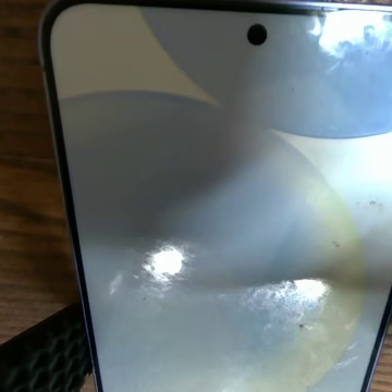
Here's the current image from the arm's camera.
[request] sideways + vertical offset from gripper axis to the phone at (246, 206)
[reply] 0.3 cm to the right; 3.8 cm up
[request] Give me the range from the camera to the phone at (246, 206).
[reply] roughly 7.4 cm
